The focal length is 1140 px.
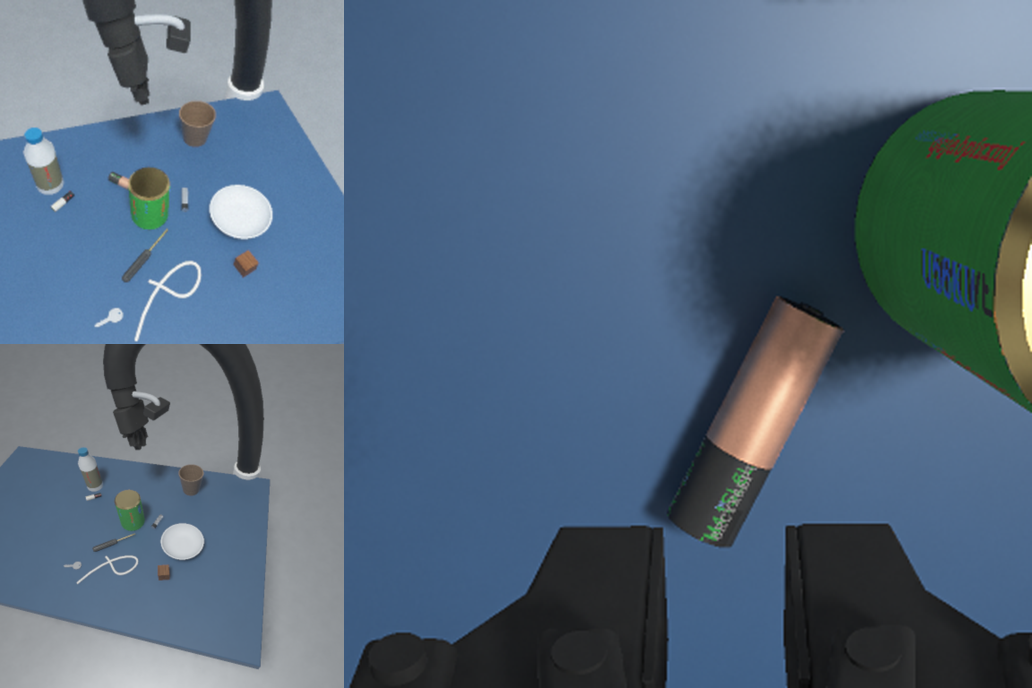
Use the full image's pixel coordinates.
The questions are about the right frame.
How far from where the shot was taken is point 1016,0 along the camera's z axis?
31.6 centimetres

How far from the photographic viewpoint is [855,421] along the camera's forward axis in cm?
33.7

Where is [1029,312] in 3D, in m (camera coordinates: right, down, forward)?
(0.066, -0.006, 0.219)

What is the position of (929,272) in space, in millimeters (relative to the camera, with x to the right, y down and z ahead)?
(55, -16, 259)

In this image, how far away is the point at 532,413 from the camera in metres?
0.324

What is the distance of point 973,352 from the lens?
0.247m

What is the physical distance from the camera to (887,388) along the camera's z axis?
13.25 inches

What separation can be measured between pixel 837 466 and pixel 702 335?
0.191ft

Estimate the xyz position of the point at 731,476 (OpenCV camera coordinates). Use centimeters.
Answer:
(1.2, 3.7, 31.4)

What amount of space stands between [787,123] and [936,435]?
0.104m

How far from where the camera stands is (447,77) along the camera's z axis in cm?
30.2

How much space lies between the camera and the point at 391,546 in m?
0.327

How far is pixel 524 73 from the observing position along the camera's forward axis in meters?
0.304

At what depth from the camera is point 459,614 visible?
0.335m
